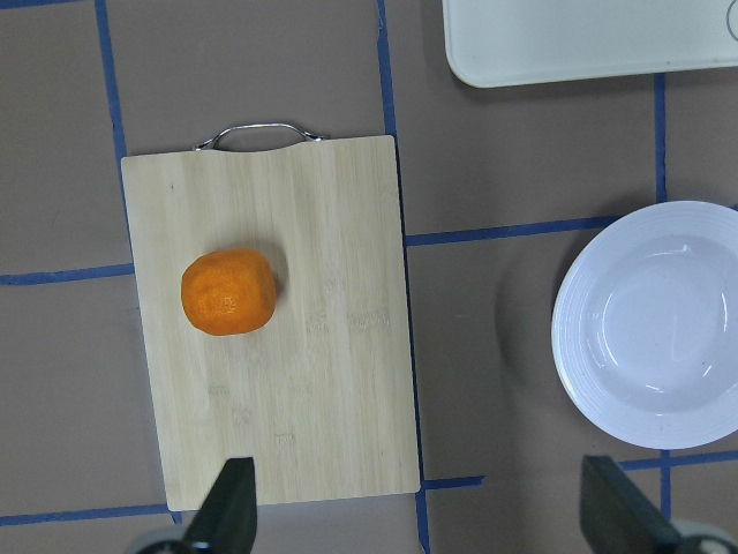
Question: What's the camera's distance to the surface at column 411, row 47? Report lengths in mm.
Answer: 469 millimetres

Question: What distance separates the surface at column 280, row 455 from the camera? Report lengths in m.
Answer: 0.508 metres

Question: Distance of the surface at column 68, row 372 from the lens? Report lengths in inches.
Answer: 19.9 inches

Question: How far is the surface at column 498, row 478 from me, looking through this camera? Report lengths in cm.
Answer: 52.4 centimetres

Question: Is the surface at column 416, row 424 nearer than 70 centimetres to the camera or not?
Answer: yes

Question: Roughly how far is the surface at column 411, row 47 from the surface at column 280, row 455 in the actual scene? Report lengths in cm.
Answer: 39.3 centimetres

